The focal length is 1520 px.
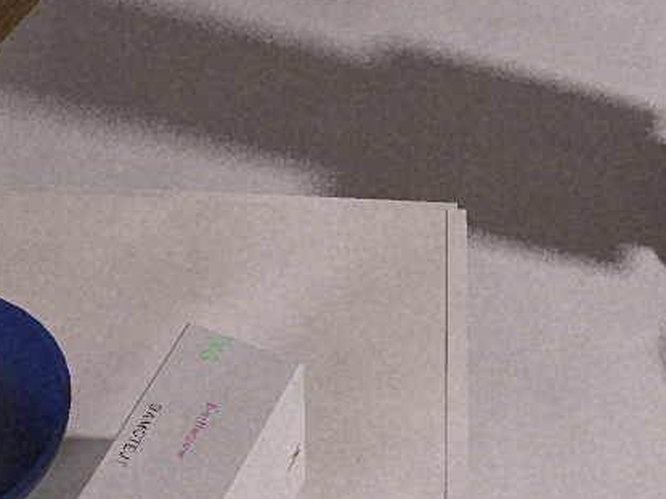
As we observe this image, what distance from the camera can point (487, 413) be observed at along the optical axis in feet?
2.328

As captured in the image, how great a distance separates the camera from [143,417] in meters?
0.420

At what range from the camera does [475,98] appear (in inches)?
33.41

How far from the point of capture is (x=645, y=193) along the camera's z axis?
0.802 meters

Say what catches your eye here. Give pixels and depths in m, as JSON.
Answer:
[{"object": "box", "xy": [188, 491], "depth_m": 0.405}]

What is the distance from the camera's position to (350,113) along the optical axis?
2.756 feet

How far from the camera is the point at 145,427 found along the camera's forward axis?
418 millimetres
